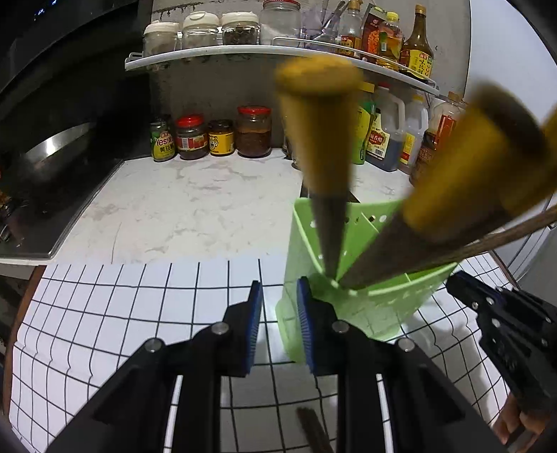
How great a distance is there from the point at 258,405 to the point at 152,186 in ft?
1.495

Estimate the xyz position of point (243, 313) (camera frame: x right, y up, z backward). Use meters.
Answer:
(-0.015, -0.038, -0.090)

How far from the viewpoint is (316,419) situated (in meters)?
0.134

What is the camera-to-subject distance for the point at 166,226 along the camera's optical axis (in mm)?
325

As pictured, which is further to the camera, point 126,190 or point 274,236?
point 126,190

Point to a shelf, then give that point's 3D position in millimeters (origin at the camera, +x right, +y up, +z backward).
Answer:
(242, 52), at (-71, 354, -335)

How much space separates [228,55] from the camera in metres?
0.424

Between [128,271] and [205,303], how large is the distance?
12.7 cm

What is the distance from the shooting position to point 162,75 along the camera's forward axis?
0.418 m

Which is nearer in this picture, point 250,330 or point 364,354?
point 364,354

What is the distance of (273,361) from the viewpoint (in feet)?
0.592

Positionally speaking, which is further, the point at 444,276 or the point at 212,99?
the point at 212,99

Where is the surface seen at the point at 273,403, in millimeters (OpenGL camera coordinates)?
(-4, -155, -146)

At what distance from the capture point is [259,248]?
11.95 inches

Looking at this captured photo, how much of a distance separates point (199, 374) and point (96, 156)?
68.4 centimetres

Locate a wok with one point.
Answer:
(48,161)

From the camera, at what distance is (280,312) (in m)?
0.208

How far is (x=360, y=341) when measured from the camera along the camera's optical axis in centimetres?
6.7

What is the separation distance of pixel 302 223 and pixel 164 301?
7.22 inches
